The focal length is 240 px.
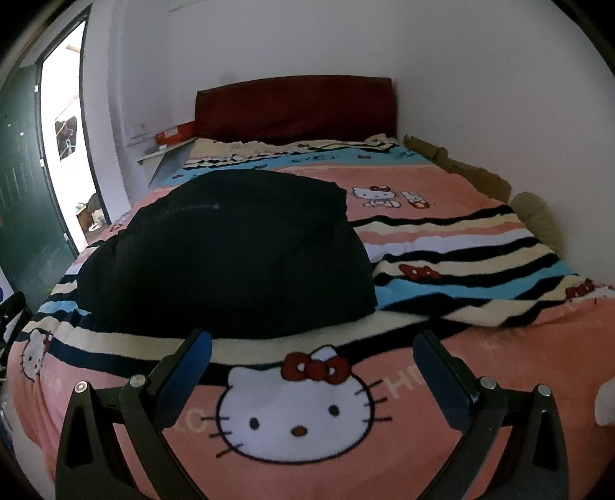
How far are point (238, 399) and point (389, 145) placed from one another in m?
1.45

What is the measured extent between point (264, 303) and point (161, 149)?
1528mm

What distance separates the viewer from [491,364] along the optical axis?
8.15 inches

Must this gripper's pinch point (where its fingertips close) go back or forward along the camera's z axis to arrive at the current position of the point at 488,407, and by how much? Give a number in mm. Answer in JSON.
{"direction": "back", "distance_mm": 80}

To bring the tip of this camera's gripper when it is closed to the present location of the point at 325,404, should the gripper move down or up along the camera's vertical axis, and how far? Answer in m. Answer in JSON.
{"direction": "down", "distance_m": 0.097}

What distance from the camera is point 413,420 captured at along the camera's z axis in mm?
168

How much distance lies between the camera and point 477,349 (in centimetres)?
23.5

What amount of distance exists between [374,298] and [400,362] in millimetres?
90

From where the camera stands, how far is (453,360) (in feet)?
0.25

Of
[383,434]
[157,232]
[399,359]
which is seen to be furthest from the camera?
[157,232]

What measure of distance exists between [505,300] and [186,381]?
1.265 ft

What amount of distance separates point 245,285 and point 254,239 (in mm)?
61

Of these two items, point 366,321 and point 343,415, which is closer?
point 343,415

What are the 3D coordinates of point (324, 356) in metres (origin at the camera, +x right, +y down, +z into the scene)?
(0.014, 0.107, 0.259)

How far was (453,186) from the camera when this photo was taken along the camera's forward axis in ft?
2.48

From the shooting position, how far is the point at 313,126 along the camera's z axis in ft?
4.79

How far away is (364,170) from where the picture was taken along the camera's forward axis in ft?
3.27

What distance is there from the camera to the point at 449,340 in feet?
0.85

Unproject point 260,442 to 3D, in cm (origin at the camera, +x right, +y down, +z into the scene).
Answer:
(-4.6, 15.8, 16.4)

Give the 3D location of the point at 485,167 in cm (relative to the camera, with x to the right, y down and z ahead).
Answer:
(68.0, -37.4, 69.7)

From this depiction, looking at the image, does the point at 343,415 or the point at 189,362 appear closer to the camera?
the point at 189,362

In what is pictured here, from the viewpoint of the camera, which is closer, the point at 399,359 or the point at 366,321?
the point at 399,359

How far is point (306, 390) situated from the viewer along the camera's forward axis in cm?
21.5

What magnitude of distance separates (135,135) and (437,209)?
1.72m

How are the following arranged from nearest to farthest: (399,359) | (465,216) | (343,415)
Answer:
1. (343,415)
2. (399,359)
3. (465,216)

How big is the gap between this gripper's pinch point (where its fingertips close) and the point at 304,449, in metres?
0.13

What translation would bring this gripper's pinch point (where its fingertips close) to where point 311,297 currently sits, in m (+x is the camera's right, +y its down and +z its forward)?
(-0.002, 0.004, 0.152)
